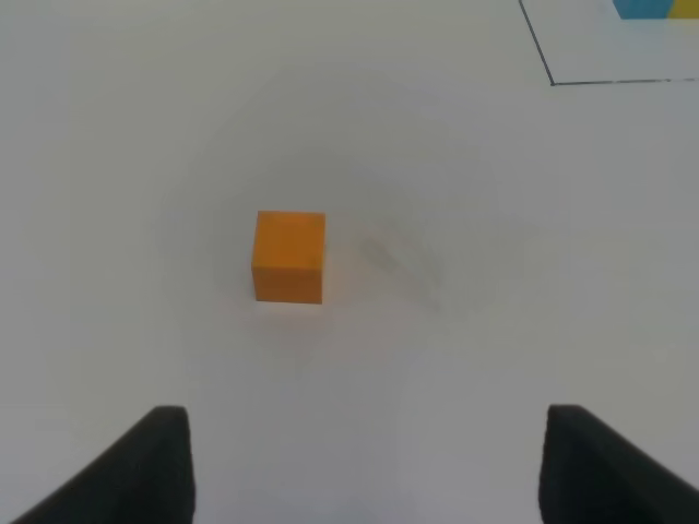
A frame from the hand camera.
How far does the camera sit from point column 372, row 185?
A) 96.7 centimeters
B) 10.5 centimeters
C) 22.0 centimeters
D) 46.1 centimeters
D)
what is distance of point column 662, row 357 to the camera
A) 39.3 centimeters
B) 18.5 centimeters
A)
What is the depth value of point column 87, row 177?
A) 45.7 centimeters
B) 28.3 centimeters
A)
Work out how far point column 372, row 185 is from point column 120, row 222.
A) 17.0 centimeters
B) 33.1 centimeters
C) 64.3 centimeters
A)
